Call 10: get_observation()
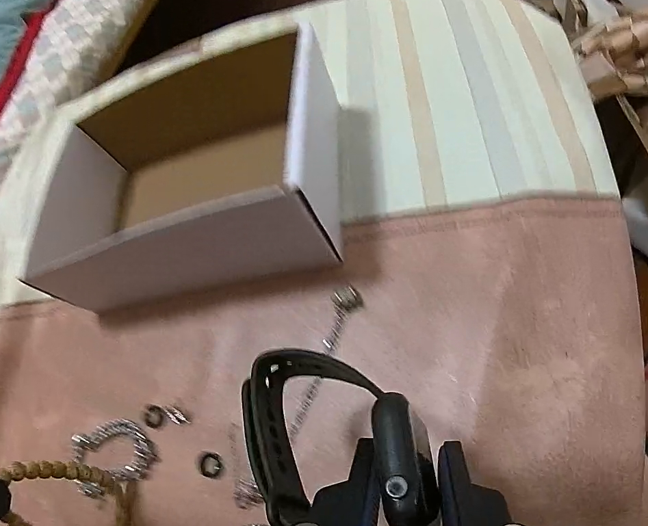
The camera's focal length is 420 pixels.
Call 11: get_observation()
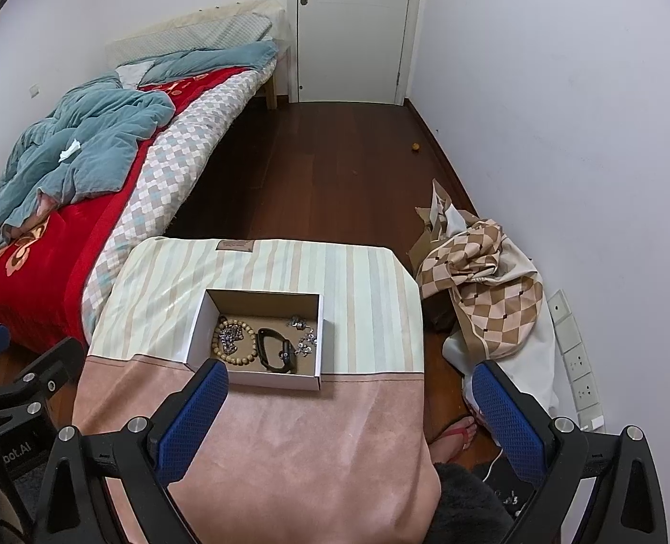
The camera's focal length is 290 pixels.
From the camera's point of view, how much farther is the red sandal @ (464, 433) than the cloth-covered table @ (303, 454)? The depth offset of the red sandal @ (464, 433) relative to the cloth-covered table @ (303, 454) is 33.4cm.
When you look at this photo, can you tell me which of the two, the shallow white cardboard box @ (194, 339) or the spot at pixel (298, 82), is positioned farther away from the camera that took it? For the shallow white cardboard box @ (194, 339) versus the spot at pixel (298, 82), the deeper object is the spot at pixel (298, 82).
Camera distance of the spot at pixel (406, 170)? Seen from the camera, the spot at pixel (406, 170) lies at a depth of 151.7cm.
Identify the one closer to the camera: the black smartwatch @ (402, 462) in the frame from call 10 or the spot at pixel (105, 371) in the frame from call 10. Of the black smartwatch @ (402, 462) in the frame from call 10 and the spot at pixel (105, 371) in the frame from call 10, the shallower in depth is the black smartwatch @ (402, 462) in the frame from call 10.
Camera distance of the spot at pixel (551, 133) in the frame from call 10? In camera coordinates, the spot at pixel (551, 133) in the frame from call 10 has a depth of 21.5cm.
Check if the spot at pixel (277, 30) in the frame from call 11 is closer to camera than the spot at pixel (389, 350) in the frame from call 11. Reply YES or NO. NO
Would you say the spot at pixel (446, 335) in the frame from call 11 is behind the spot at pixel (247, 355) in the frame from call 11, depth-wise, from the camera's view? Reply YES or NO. YES
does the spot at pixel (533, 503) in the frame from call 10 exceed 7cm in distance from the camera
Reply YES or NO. YES
